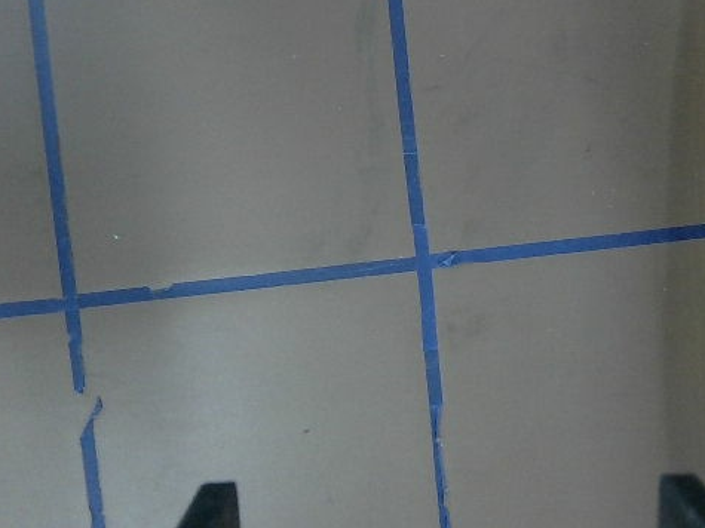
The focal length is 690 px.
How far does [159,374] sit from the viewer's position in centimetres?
48.7

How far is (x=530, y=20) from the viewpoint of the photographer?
460 mm

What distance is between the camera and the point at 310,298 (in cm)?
48.0

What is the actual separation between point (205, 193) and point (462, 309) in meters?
0.19

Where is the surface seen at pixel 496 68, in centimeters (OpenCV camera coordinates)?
(9.8, -13.4, 46.3)

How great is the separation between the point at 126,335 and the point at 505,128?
0.30m

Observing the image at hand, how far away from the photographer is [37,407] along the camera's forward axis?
49.1 cm

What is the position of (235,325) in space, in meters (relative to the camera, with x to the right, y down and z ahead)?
(-0.081, 0.042, 0.483)

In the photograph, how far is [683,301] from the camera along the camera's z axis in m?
0.47

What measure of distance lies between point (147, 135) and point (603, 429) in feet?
1.24

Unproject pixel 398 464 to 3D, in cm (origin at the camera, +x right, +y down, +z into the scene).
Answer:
(3.3, 14.2, 48.8)

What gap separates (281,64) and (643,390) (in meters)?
0.34

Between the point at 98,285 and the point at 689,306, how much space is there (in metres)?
0.41

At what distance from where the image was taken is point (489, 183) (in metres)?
0.47

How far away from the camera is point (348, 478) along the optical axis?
1.607 ft

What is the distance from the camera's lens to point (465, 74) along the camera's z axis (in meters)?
0.46

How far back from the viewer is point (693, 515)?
0.413 feet

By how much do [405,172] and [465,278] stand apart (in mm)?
84
